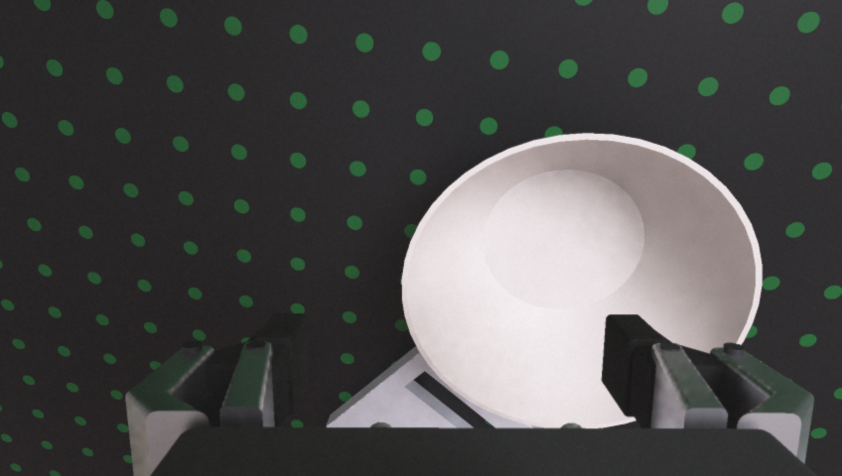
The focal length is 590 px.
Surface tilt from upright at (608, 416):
17°
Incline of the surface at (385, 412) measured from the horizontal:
0°
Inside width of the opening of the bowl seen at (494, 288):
14.2cm
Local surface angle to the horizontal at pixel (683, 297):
56°
